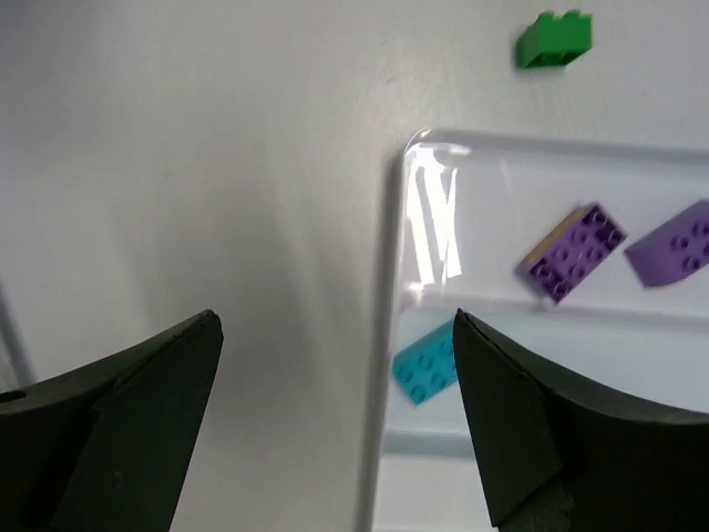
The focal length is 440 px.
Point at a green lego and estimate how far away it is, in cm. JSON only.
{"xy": [555, 39], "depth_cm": 25.4}
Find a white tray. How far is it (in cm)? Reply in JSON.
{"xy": [483, 196], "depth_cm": 29.2}
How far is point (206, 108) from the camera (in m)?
0.287
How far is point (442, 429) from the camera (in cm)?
31.1
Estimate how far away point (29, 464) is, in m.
0.062
